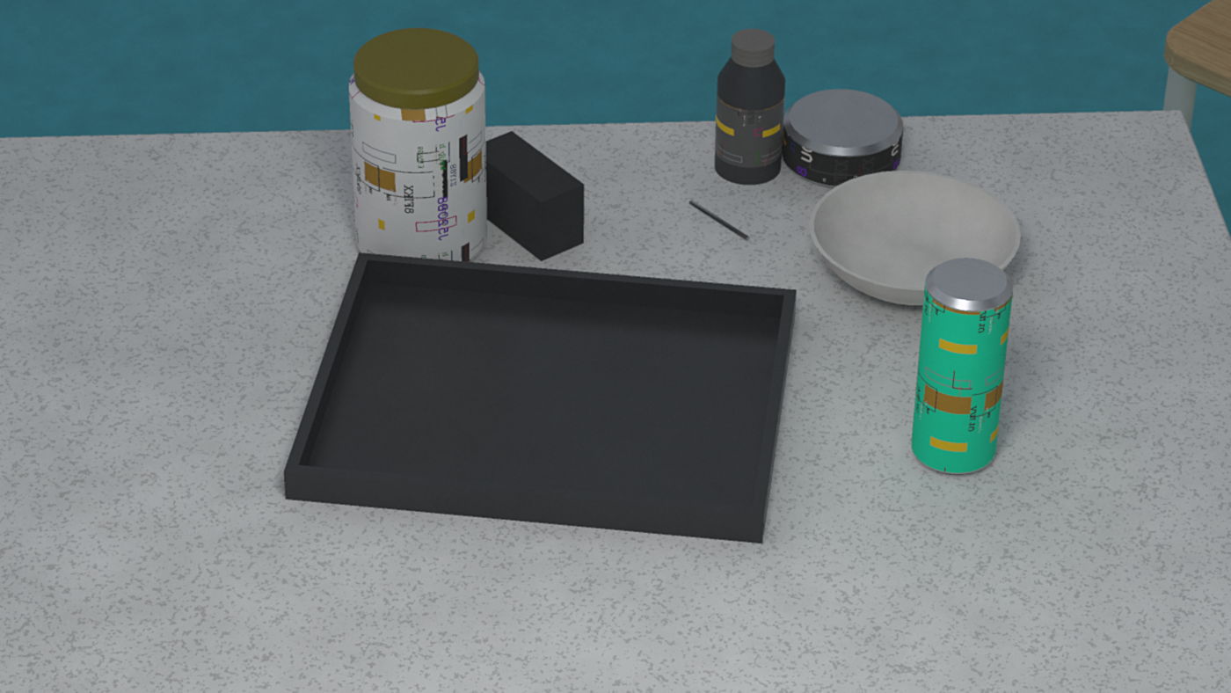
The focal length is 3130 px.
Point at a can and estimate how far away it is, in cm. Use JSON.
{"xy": [961, 365], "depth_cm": 189.9}
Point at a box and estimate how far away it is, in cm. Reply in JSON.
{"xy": [533, 197], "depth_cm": 211.1}
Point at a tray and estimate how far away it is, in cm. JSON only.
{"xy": [549, 397], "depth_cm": 200.9}
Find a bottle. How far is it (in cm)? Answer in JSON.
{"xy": [750, 111], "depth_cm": 217.6}
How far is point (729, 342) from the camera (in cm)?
205.9
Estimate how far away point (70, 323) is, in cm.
207.3
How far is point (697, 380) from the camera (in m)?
2.02
